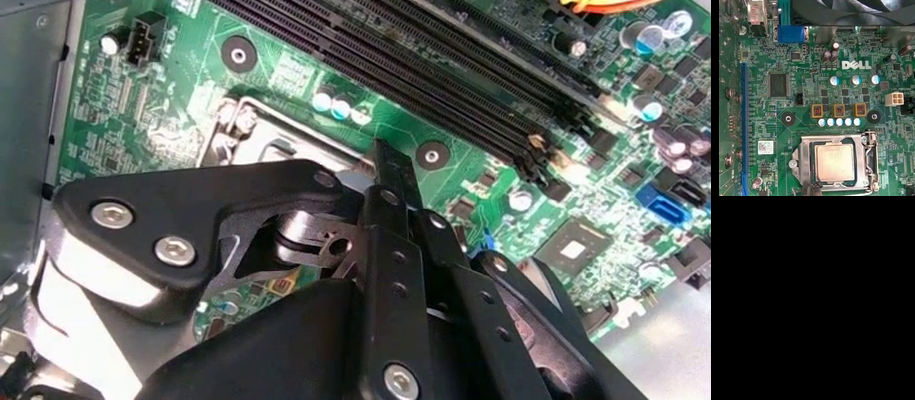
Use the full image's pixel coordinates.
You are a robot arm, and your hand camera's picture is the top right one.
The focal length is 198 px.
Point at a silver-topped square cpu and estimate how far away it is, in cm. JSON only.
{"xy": [835, 162], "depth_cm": 16.5}
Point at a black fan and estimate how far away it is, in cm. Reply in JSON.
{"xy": [872, 5], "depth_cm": 12.0}
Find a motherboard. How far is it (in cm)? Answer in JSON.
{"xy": [802, 74], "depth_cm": 17.4}
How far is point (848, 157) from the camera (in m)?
0.17
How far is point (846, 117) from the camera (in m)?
0.17
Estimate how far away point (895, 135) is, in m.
0.17
